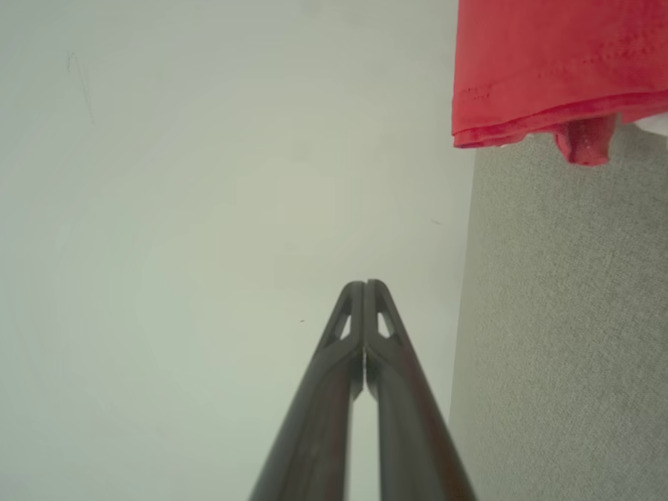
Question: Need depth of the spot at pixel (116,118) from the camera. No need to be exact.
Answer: 57 centimeters

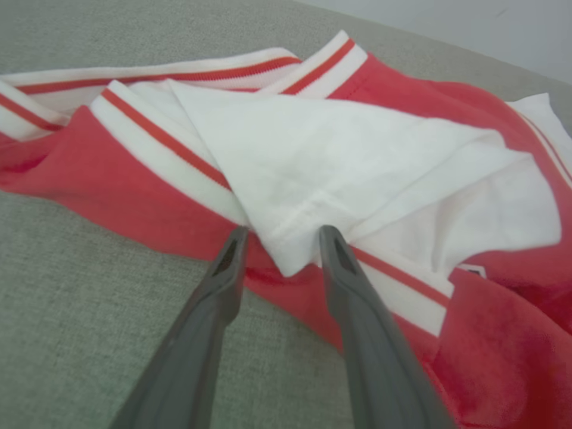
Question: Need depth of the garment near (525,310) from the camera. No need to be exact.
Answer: 11 centimeters

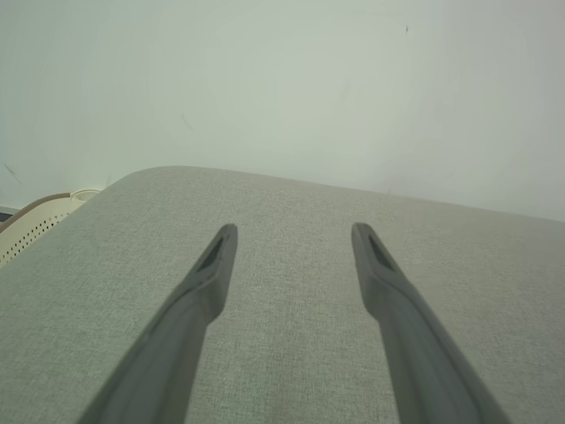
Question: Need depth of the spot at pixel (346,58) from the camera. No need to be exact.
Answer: 53 centimeters

